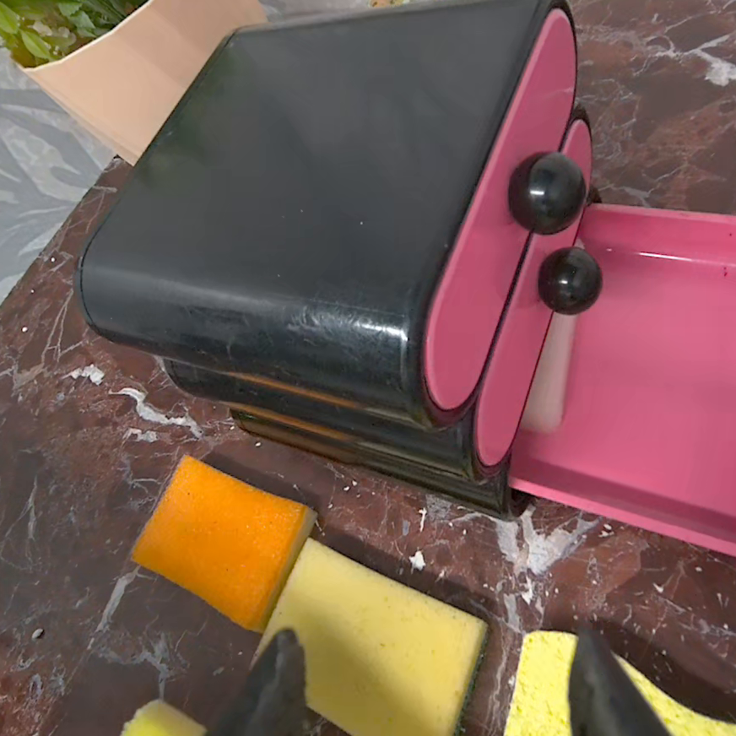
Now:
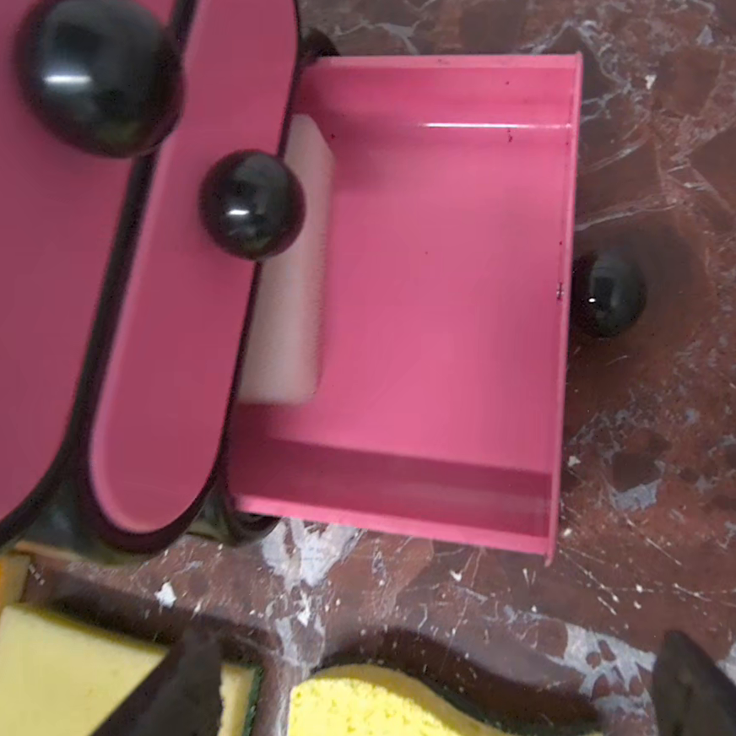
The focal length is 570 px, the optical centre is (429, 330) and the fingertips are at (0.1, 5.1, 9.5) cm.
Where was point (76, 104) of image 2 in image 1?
[537, 205]
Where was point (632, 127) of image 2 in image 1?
out of view
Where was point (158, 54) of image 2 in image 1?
[579, 185]
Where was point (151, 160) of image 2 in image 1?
[527, 246]
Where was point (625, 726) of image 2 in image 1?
out of view
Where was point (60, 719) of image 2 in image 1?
[343, 624]
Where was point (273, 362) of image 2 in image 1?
[543, 393]
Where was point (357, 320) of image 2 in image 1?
[594, 383]
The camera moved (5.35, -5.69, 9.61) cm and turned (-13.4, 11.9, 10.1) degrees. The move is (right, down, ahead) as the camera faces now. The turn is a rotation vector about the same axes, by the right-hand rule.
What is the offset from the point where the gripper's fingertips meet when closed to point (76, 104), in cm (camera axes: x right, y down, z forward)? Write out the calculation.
Same point in image 1: (537, 205)
Lens distortion: small
With the camera's turn undone = (537, 205) rotated by (13.4, -11.9, -10.1) degrees = (384, 50)
Disparity in x = 384 - 76 = 308 px
Pixels from centre = 384 - 429 = -45 px
Depth = (focal length × move right - pixels from centre × move ahead) / disparity = (570 × 5.35 - (-45) × 9.61) / 308 = (3049.5 - (-432.45)) / 308 = 3481.95 / 308 = 11.3 cm
Right of the camera ≈ -7.0 cm
Down from the camera ≈ -4.2 cm
From the fingertips = (right, down, depth) - fingertips = (-7.0, -4.2, 11.3) - (0.1, 5.1, 9.5) = (-7.1, -9.3, 1.8) cm
Between the fingers? no
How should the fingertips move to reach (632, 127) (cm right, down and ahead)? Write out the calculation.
Same point in image 1: out of view, so can't triangulate
Depth ≈ 24.9 cm
Right of the camera ≈ 8.9 cm
Down from the camera ≈ -8.3 cm
From the fingertips = (right, down, depth) - fingertips = (8.9, -8.3, 24.9) - (0.1, 5.1, 9.5) = (8.8, -13.4, 15.4) cm
Between the fingers? no
